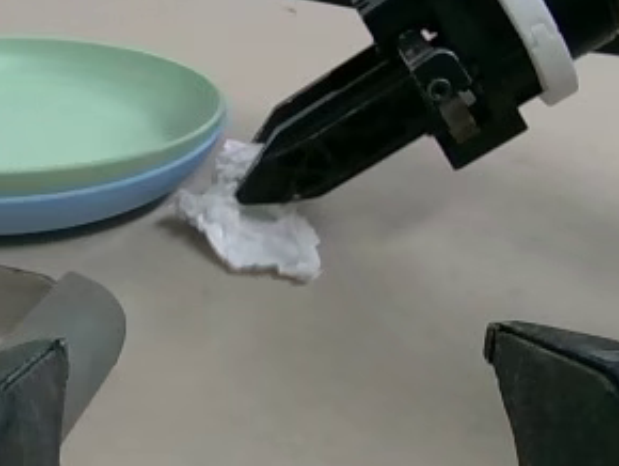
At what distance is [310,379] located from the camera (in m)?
0.245

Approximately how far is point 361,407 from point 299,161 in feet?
0.309

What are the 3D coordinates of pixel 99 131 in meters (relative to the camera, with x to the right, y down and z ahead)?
(-0.095, -0.046, 0.373)

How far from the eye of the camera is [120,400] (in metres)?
0.224

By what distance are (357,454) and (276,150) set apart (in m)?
0.117

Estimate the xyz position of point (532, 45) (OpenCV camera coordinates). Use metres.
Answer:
(0.065, -0.055, 0.263)

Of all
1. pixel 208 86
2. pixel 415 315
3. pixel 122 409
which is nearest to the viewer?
pixel 122 409

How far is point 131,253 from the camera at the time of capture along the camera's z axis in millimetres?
291

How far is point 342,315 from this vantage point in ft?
0.904

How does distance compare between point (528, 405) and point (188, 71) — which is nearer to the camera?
point (528, 405)

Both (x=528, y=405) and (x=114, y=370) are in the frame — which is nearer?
(x=528, y=405)

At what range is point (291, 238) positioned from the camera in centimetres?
30.7

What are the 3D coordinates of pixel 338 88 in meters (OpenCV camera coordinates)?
(0.009, -0.050, 0.299)

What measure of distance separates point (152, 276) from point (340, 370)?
0.072m

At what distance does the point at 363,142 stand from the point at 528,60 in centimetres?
5.7

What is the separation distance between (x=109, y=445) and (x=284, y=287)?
9.2cm

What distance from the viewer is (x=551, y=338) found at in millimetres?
97

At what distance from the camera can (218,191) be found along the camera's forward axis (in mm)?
320

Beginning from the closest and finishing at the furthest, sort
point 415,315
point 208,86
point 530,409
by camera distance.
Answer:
1. point 530,409
2. point 415,315
3. point 208,86

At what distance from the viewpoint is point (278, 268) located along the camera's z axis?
0.959 feet

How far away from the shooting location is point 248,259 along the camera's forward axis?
29.5 centimetres

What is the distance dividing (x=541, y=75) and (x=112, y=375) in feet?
0.517

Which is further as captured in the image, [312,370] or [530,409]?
[312,370]
